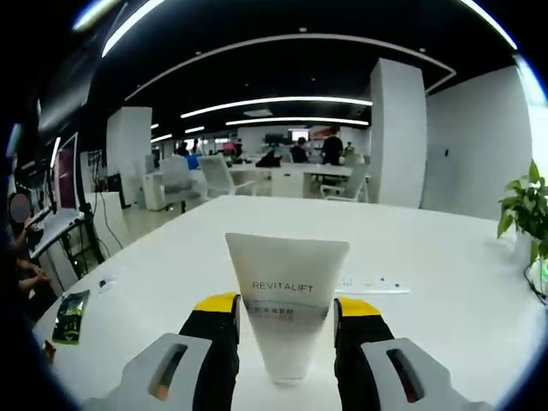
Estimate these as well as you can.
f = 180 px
1. What's the depth of point (361, 184) in this frame? Tell me briefly.
By my estimate, point (361, 184) is 5.2 ft from the camera.
2. Distance of point (309, 127) from the lens? Tell me briefly.
Point (309, 127) lies at roughly 15.1 ft from the camera.
3. I want to know how far point (136, 199) is from point (309, 127). Tell me briefly.
Going straight from point (136, 199) to point (309, 127) covers 15.9 ft.
4. Let me know whether point (175, 142) is farther from the camera than 7.7 ft.
Yes.
